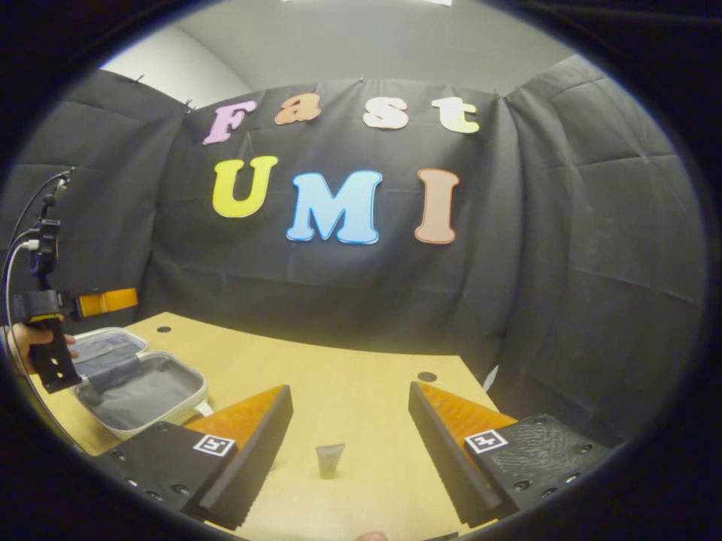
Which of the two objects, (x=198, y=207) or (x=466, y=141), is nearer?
(x=466, y=141)

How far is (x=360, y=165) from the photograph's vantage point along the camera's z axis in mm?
771

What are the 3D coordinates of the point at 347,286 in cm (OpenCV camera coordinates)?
(-4.4, 6.2, 80.3)

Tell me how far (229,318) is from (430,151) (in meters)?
1.074

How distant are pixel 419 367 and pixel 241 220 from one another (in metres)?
0.857

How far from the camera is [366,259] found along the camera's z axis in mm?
790

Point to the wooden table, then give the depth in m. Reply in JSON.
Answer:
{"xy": [349, 361], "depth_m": 0.623}

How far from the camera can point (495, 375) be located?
2.321 feet

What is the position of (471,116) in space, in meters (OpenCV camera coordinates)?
(0.467, -0.726, 0.707)

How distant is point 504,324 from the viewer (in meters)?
0.742

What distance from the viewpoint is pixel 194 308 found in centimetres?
86.7

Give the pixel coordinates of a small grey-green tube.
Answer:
[329, 460]

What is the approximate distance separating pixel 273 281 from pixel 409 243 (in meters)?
0.506

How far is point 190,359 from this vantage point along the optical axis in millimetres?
479

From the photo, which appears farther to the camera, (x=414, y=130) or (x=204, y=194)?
(x=204, y=194)

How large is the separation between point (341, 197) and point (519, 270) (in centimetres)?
69.4

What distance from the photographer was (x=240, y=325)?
2.795 ft

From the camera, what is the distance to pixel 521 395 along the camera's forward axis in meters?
0.545
